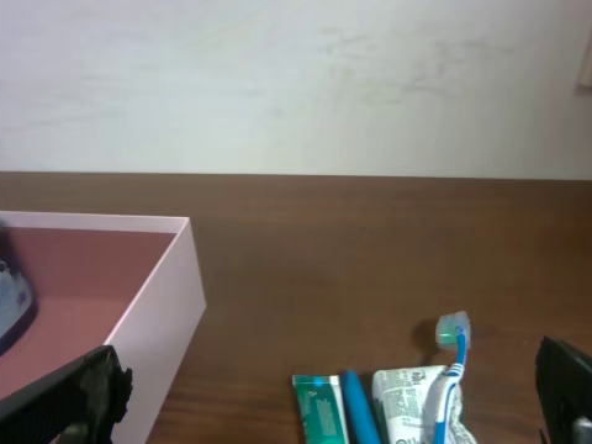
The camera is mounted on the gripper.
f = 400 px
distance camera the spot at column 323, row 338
About 0.33 m.
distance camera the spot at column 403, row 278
About 0.40 m.
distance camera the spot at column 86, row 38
About 0.56 m.
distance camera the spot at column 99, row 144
About 0.64 m.
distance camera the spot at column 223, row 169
About 0.64 m.
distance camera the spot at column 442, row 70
About 0.54 m.
